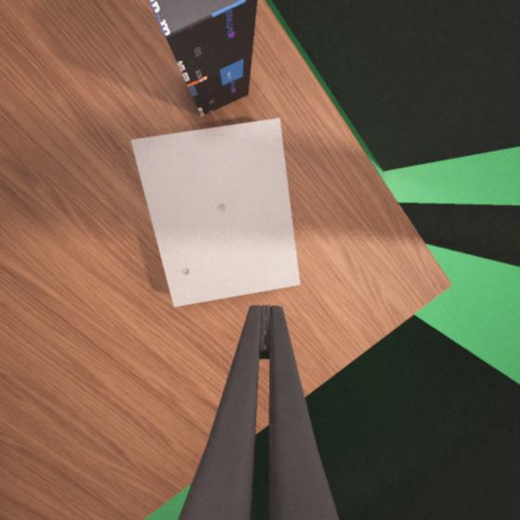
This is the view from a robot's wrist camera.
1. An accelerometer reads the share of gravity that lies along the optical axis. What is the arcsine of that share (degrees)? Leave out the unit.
75
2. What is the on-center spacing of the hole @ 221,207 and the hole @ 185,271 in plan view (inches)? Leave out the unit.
3
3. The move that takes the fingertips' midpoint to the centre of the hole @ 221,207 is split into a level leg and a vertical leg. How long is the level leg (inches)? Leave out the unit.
2
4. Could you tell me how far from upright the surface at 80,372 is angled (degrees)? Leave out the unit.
90
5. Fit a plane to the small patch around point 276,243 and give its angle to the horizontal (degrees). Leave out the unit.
0
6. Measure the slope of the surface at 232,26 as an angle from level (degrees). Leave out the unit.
90
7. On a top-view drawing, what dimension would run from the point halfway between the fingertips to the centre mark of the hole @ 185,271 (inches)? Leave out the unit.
3
